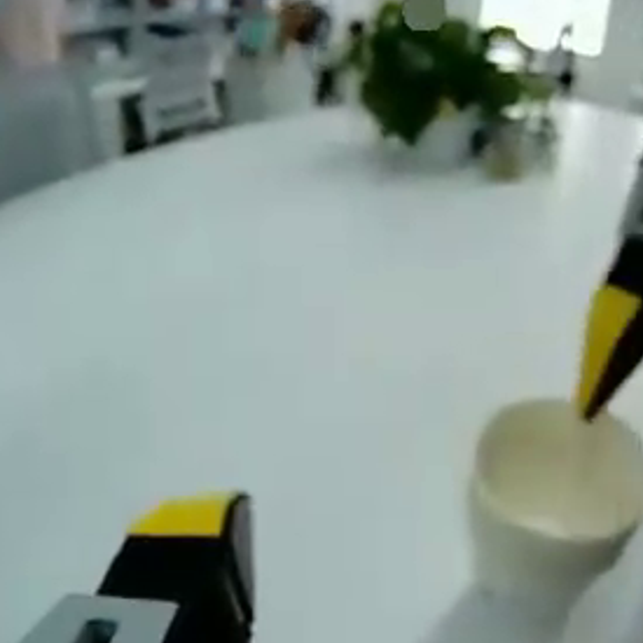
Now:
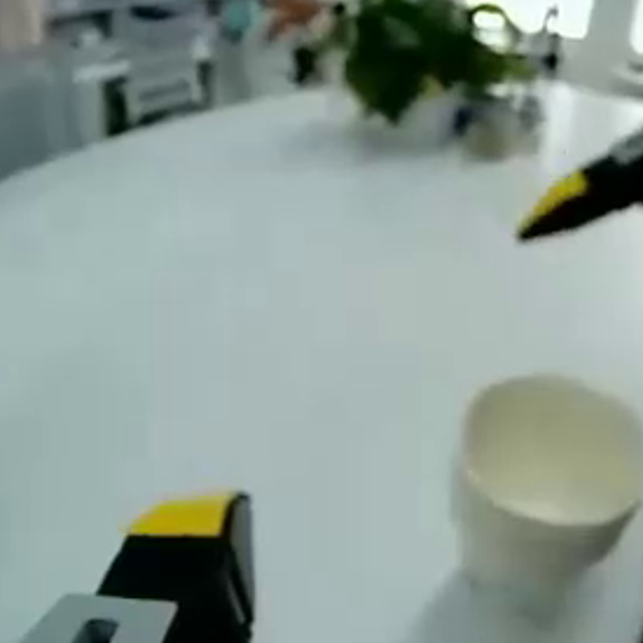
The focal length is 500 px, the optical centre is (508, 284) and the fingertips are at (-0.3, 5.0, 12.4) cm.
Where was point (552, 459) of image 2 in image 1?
[561, 476]
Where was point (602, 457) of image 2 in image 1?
[608, 474]
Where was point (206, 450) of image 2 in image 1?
[216, 461]
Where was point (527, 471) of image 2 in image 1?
[536, 487]
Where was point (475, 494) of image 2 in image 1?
[487, 511]
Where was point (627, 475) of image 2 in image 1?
[632, 491]
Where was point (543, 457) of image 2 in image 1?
[551, 475]
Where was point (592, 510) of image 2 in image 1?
[598, 525]
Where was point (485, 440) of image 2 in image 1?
[497, 459]
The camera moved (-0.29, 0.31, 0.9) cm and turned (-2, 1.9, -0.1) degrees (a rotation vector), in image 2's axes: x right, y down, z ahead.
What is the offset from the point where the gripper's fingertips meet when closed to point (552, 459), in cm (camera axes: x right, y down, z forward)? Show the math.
In image 1: (561, 476)
Lens distortion: small
With the camera's turn undone = (561, 476) rotated by (2, -1.9, 0.1) degrees = (543, 456)
Shift in x = 543 - 552 = -9 px, too small to triangulate
Depth ≈ 17.8 cm
Right of the camera ≈ 1.7 cm
Down from the camera ≈ 6.5 cm
Offset = (right, down, depth) - fingertips = (1.7, 6.5, 17.8) - (-0.3, 5.0, 12.4) = (2.0, 1.5, 5.4) cm
Between the fingers? no
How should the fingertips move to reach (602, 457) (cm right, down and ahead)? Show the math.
In image 1: (608, 474)
Lens distortion: too large to triangulate
Depth ≈ 18.0 cm
Right of the camera ≈ 3.6 cm
Down from the camera ≈ 6.6 cm
Offset = (right, down, depth) - fingertips = (3.6, 6.6, 18.0) - (-0.3, 5.0, 12.4) = (3.9, 1.6, 5.6) cm
Between the fingers? no
